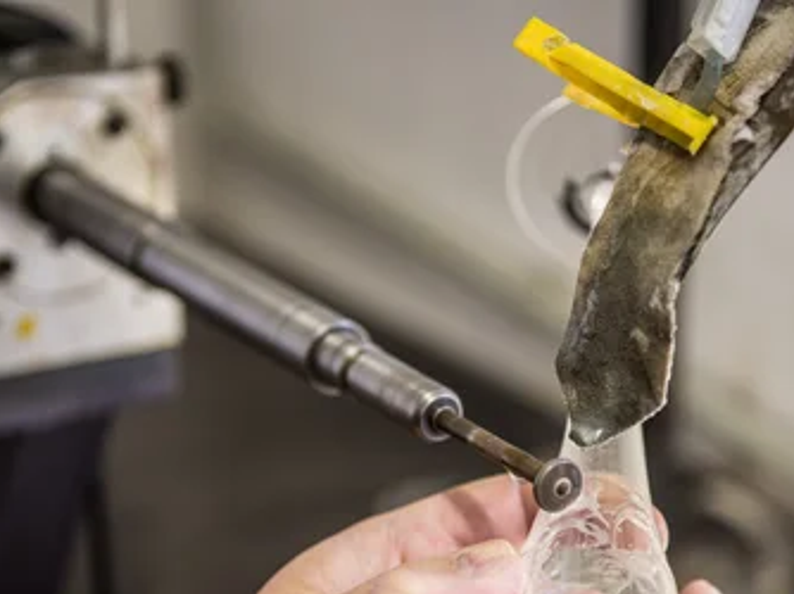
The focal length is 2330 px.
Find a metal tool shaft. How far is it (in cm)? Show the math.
Pixel: (274, 319)
Opposite edges: (32, 181), (578, 490)
Apparent span = √((578 - 32)² + (490 - 181)²) = 627 px
Real span ≈ 22.2 cm
Distance = focal length × real span / apparent span = 2330 × 22.2 / 627 = 82.5 cm
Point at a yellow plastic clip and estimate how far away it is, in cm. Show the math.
Pixel: (614, 89)
Opposite edges: (519, 36), (704, 138)
Apparent span = √((704 - 519)² + (138 - 36)²) = 211 px
Real span ≈ 6.1 cm
Distance = focal length × real span / apparent span = 2330 × 6.1 / 211 = 67.4 cm
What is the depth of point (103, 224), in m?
0.898
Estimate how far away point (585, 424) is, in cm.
70.9
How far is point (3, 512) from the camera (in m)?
1.045
